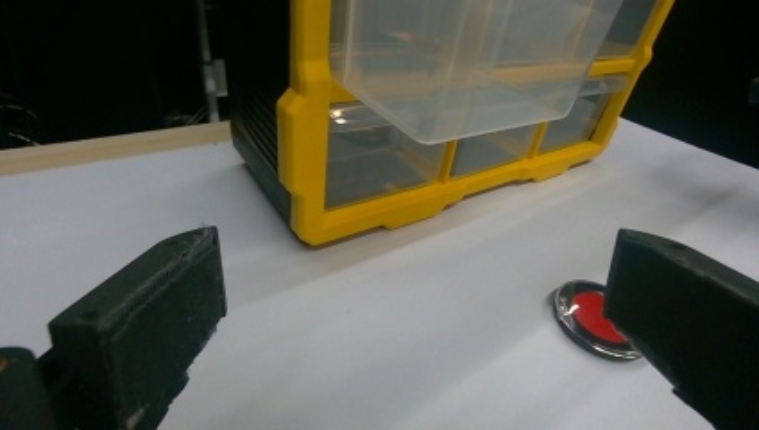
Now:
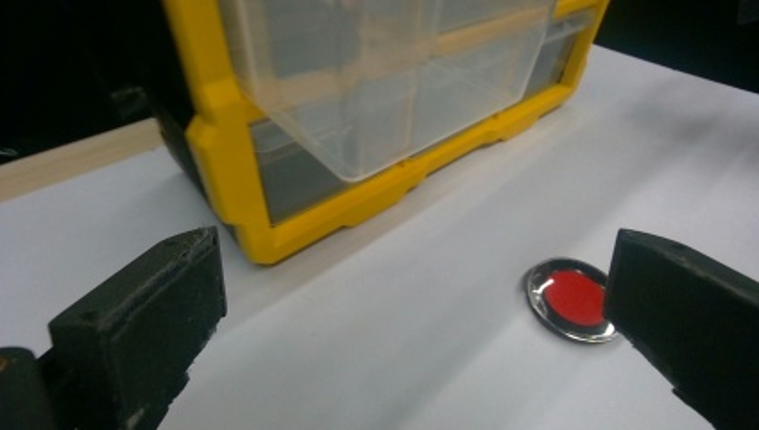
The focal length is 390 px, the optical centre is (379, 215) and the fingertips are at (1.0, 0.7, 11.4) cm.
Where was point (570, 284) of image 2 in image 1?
[596, 305]
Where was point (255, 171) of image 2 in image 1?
[325, 148]
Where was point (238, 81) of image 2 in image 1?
[331, 68]
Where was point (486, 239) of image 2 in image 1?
[515, 257]
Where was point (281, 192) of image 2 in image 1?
[336, 184]
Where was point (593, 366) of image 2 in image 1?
[617, 379]
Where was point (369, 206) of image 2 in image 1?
[409, 213]
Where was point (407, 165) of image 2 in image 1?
[447, 183]
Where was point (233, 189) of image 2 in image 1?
[304, 159]
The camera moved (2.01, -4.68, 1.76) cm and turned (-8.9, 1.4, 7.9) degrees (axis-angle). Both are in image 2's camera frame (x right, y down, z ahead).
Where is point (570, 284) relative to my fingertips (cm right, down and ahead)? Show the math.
Match in image 1: (596, 305)
Lens distortion: small
Without the rotation = (596, 305) rotated by (8.9, -1.4, -7.9) degrees = (586, 214)
Parallax in y = 214 - 284 = -70 px
Pixels from centre = 214 - 215 = -1 px
Depth = (focal length * move down - pixels from centre * move ahead) / parallax = (390 * (-4.68) - (-1) * 1.76) / (-70) = (-1825.2 - (-1.76)) / (-70) = -1823.44 / (-70) = 26.0 cm
Right of the camera = (x - centre x) * depth / focal length = (570 - 379) * 26.0 / 390 = 12.7 cm
Down from the camera = (y - centre y) * depth / focal length = (284 - 215) * 26.0 / 390 = 4.6 cm
From the fingertips = (right, down, depth) - fingertips = (12.7, 4.6, 26.0) - (1.0, 0.7, 11.4) = (11.7, 3.9, 14.6) cm
Between the fingers? no
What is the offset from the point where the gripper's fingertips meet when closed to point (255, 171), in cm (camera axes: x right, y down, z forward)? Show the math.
Match in image 1: (325, 148)
Lens distortion: small
Without the rotation = (325, 148) rotated by (8.9, -1.4, -7.9) degrees = (300, 92)
Parallax in y = 92 - 171 = -79 px
Pixels from centre = 92 - 215 = -123 px
Depth = (focal length * move down - pixels from centre * move ahead) / parallax = (390 * (-4.68) - (-123) * 1.76) / (-79) = (-1825.2 - (-216.48)) / (-79) = -1608.72 / (-79) = 20.4 cm
Right of the camera = (x - centre x) * depth / focal length = (255 - 379) * 20.4 / 390 = -6.5 cm
Down from the camera = (y - centre y) * depth / focal length = (171 - 215) * 20.4 / 390 = -2.3 cm
From the fingertips = (right, down, depth) - fingertips = (-6.5, -2.3, 20.4) - (1.0, 0.7, 11.4) = (-7.5, -3.0, 9.0) cm
Between the fingers? no
